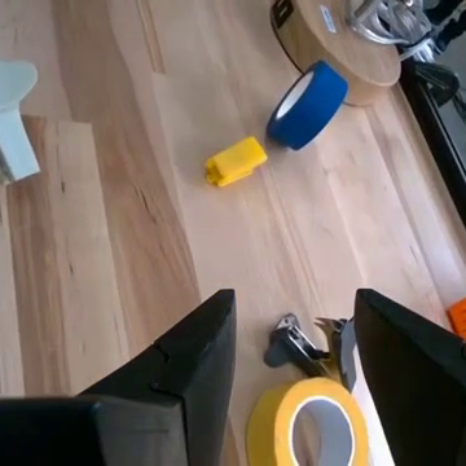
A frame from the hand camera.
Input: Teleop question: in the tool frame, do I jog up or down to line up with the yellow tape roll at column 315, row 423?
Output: It's down.
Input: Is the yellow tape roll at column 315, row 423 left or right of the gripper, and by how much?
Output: About 1.8 cm to the right.
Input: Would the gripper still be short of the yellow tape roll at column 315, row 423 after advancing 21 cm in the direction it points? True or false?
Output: False
